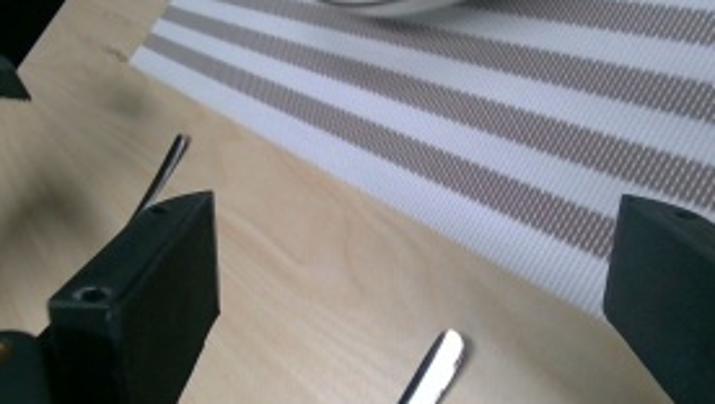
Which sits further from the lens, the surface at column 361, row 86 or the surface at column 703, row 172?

The surface at column 361, row 86.

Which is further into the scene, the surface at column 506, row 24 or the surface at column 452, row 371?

The surface at column 506, row 24.

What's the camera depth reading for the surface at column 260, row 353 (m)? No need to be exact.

0.21 meters.

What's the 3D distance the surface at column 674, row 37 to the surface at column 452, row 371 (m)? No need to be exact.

0.12 meters.

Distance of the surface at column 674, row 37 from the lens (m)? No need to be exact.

0.16 meters.

